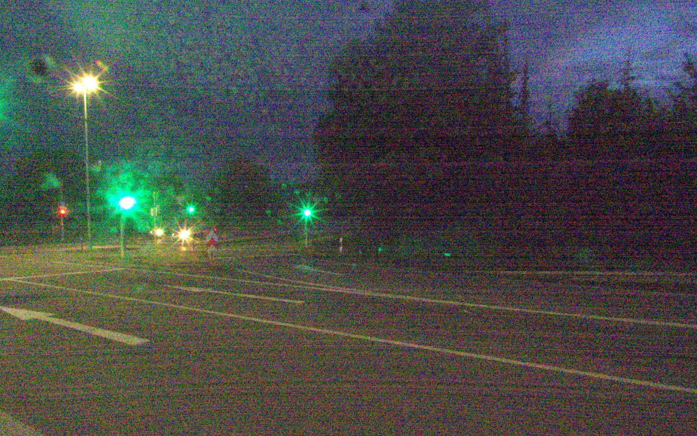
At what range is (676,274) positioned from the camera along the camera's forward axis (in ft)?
35.4

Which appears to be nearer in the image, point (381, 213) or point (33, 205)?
point (381, 213)

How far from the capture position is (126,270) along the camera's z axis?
1370 centimetres

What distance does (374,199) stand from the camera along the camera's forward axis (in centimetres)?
2577

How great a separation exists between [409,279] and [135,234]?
128 feet

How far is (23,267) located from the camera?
14.6 meters

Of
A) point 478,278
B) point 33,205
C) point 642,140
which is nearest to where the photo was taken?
point 478,278

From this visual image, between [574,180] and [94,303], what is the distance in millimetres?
16652

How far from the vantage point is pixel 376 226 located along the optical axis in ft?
79.4

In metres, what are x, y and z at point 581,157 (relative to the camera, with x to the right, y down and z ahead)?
(10.86, -2.70, 18.79)

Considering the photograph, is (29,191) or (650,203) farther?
(29,191)

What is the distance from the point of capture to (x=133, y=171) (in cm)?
5685

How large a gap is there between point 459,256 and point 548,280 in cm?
609

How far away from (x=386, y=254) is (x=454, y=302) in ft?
41.9

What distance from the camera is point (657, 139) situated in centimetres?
1489

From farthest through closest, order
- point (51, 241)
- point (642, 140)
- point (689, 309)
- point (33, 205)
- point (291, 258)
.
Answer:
point (33, 205) > point (51, 241) > point (291, 258) > point (642, 140) > point (689, 309)

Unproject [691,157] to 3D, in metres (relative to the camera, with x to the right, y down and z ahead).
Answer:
(11.52, -1.94, 13.65)

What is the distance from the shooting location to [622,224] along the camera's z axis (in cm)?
1471

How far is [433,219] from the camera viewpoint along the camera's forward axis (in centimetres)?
2033

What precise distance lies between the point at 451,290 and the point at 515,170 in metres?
9.55

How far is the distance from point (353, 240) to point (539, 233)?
42.7ft

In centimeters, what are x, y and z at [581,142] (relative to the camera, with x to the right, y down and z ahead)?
(1103, -341, 1912)

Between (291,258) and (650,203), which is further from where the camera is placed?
(291,258)
